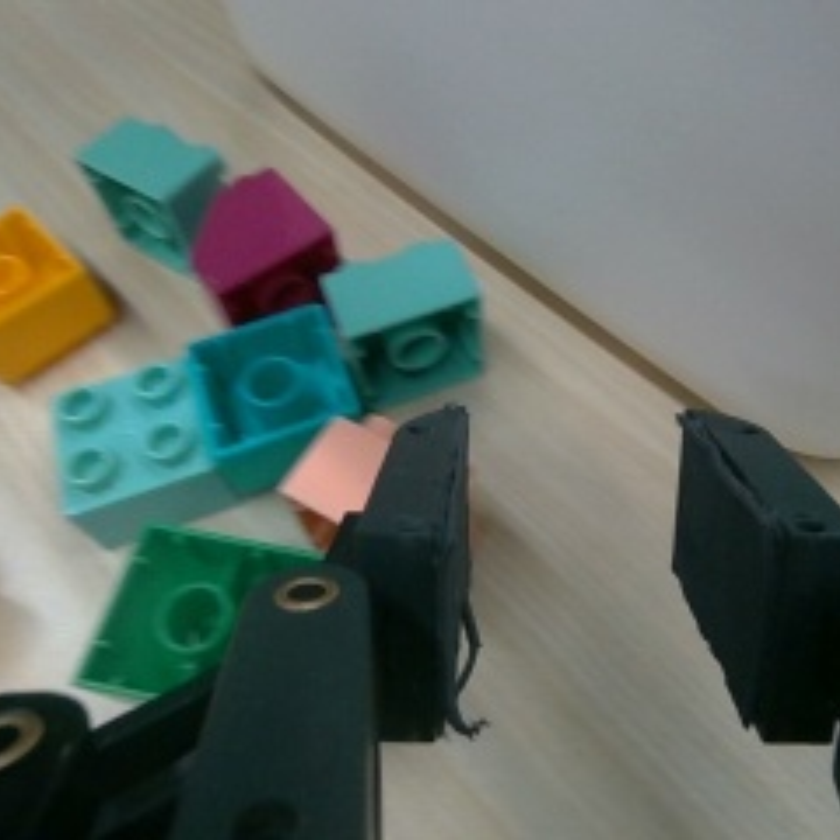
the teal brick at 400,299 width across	3 centimeters.
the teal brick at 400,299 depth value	17 centimeters.
